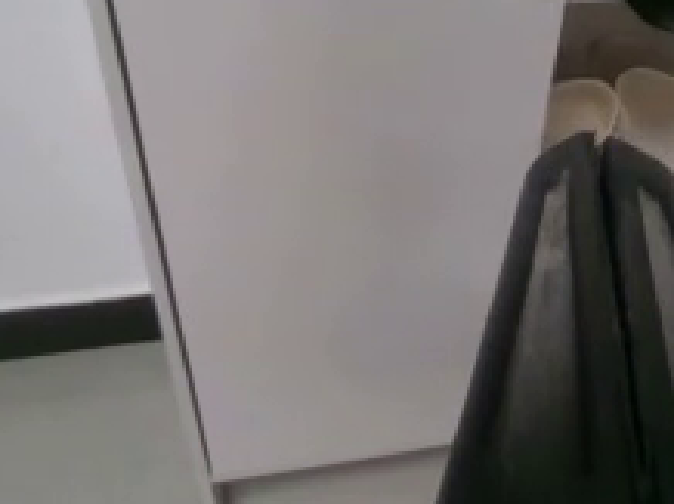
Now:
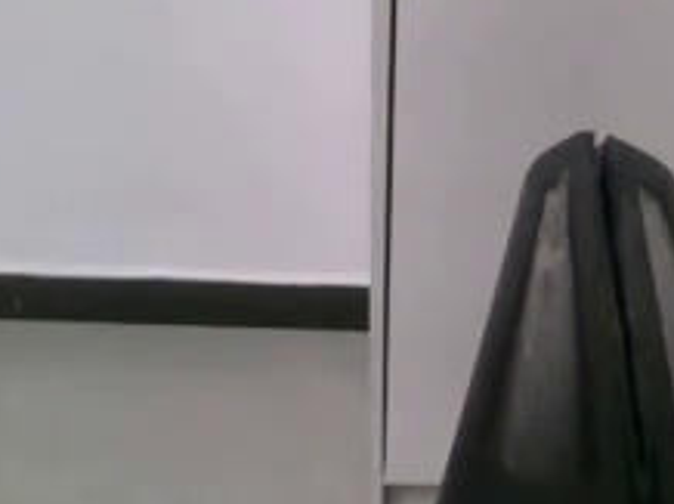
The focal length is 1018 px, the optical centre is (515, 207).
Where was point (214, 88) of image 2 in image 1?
out of view
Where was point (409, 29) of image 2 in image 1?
[127, 14]
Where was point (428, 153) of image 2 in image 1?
[177, 139]
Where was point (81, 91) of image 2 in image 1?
out of view
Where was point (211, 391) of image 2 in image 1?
[27, 427]
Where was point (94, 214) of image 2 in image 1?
out of view
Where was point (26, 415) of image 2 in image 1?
out of view
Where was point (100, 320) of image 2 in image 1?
out of view
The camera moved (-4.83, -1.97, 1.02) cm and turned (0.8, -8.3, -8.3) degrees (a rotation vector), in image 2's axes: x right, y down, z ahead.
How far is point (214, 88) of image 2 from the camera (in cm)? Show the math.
Match in image 1: out of view, so can't triangulate
Depth by eye ≈ 88.9 cm
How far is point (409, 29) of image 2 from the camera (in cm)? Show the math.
Match in image 1: (127, 14)
Lens distortion: small
With the camera's turn undone = (127, 14) rotated by (-0.8, 8.3, 8.3) degrees = (317, -5)
Parallax in x = 317 - 409 = -92 px
Pixels from centre = 317 - 515 = -198 px
Depth = (focal length × move right - pixels from centre × move ahead) / parallax = (1018 × (-4.83) - (-198) × 1.02) / (-92) = (-4916.94 - (-201.96)) / (-92) = -4714.98 / (-92) = 51.2 cm
